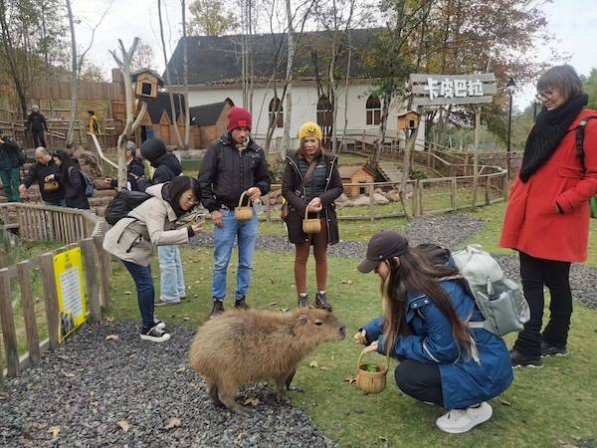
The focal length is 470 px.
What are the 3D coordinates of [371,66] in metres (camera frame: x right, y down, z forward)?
(3.17, -6.84, 20.59)

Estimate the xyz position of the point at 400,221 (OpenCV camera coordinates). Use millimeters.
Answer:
(2483, -61, 11562)

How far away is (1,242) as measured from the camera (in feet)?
28.4

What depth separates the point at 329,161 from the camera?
15.9 feet

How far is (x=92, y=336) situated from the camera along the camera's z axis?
456 cm

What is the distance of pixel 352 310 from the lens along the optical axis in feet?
17.1

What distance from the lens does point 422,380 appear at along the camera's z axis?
2.72 m

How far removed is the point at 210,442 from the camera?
2807 mm

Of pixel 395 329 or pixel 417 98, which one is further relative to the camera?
pixel 417 98

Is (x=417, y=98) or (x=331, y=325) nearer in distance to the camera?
(x=331, y=325)

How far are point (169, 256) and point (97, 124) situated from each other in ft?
61.5

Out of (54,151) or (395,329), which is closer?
(395,329)

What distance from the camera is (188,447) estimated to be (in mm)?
2770

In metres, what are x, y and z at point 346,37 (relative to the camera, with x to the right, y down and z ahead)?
(2.24, -8.66, 22.05)

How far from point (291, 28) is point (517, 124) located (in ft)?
120

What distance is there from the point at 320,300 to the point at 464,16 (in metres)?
23.7

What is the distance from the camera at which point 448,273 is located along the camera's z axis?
106 inches

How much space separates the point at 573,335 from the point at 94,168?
15373 mm

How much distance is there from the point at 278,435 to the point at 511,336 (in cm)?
254

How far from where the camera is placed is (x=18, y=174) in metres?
11.6

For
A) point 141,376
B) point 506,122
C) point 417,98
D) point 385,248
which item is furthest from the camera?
point 506,122

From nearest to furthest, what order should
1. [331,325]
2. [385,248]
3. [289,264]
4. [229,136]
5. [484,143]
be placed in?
[385,248] → [331,325] → [229,136] → [289,264] → [484,143]

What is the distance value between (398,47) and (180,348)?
1734 centimetres
